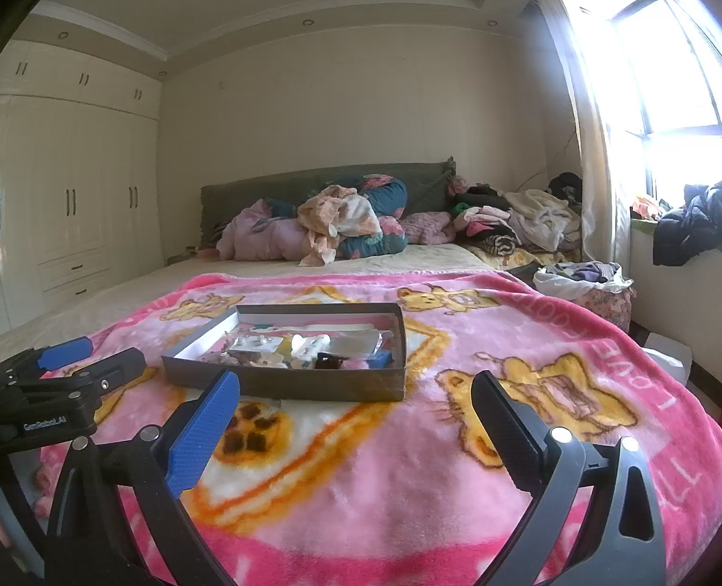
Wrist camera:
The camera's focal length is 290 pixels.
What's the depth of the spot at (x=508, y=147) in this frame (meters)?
2.04

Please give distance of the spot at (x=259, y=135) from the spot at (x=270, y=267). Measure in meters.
1.68

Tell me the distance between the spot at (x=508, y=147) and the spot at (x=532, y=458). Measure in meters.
2.68

